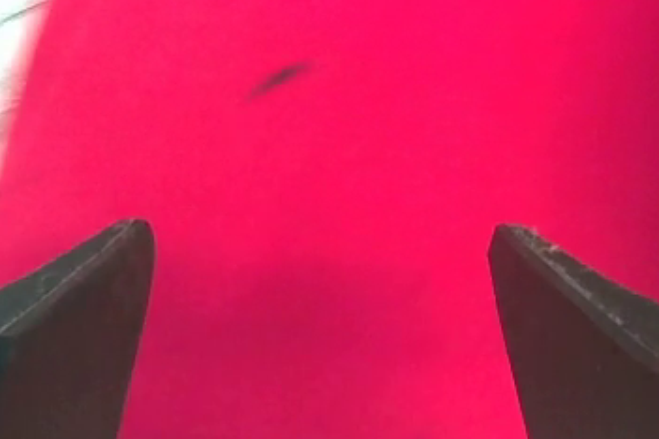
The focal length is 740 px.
<question>How far forward, along the gripper's axis, is the red cloth near 314,64 from the tips of the jaws?</question>
<answer>10.2 cm</answer>
